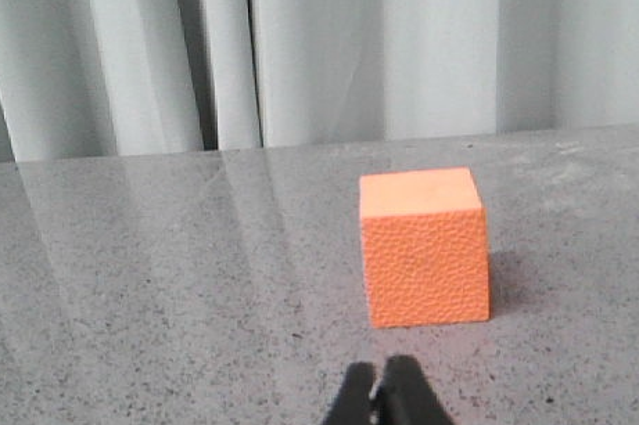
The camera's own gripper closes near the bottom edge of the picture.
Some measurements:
> left or right of the gripper, the orange cube?
a: right
b: left
a
> How far to go forward till I'm level with the orange cube?
a: 0.197m
b: 0.338m
c: 0.115m
d: 0.580m
a
